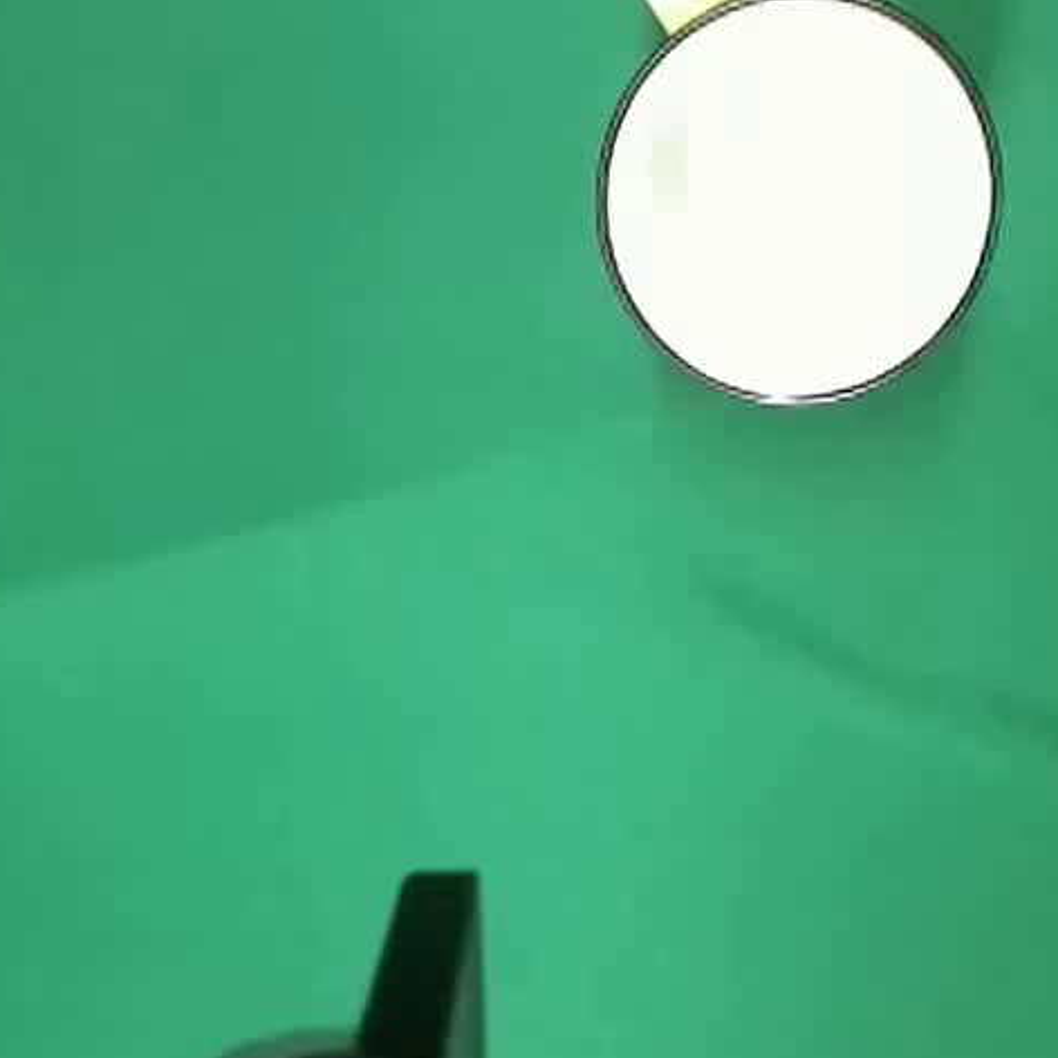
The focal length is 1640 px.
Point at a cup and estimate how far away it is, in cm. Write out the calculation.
Location: (859, 270)
Edge pixels: (601, 155), (999, 184)
Size in pixels = sqrt((999 - 601)^2 + (184 - 155)^2) = 399 px
Actual size: about 9.4 cm
Depth = focal length * actual size / size in pixels = 1640 * 9.4 / 399 = 38.6 cm
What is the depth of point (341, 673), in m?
0.580
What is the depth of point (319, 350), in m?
0.521
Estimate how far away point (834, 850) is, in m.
0.589
